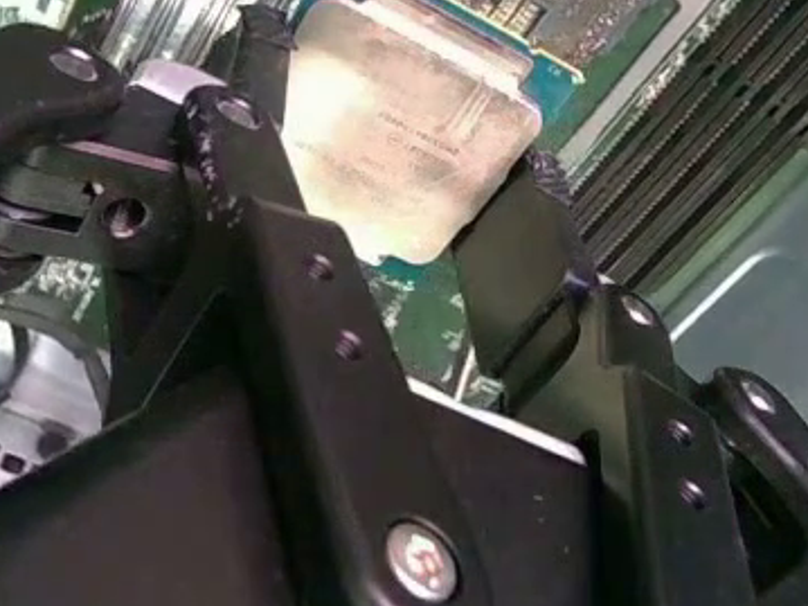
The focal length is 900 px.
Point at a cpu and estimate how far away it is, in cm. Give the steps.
Pixel: (408, 122)
Edge pixels: (292, 59), (501, 183)
Size in the image = sqrt((501 - 292)^2 + (183 - 59)^2) = 243 px
True size ≈ 4.1 cm
Depth = focal length * true size / size in the image = 900 * 4.1 / 243 = 15.2 cm
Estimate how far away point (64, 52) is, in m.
0.105
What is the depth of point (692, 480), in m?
0.087
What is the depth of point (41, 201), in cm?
10.0
